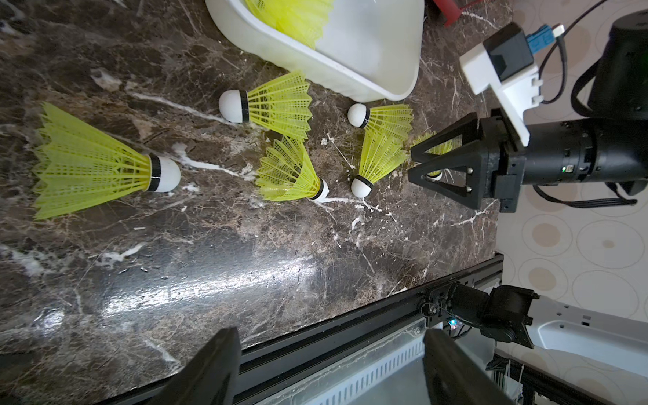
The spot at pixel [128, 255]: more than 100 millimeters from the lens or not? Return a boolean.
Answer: true
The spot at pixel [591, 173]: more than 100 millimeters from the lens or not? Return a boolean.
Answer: true
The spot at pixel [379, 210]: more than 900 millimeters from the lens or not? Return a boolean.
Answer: false
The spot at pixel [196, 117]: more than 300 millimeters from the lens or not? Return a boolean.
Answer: false
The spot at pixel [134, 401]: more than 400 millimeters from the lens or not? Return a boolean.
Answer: false
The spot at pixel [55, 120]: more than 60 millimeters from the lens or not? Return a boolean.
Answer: true
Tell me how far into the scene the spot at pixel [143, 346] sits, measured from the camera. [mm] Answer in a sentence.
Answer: I'd estimate 214 millimeters.
